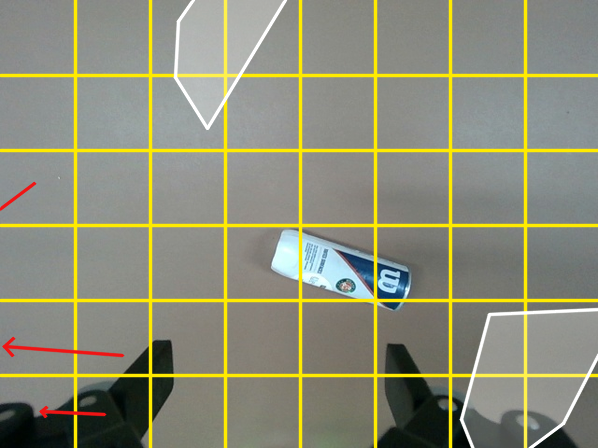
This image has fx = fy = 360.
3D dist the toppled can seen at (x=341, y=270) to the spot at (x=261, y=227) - 15.5 centimeters
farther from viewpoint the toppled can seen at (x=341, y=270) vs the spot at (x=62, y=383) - the spot at (x=62, y=383)
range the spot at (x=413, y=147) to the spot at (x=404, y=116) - 5.2 centimeters
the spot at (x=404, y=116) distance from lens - 56.7 centimeters
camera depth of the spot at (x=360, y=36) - 54.5 centimeters
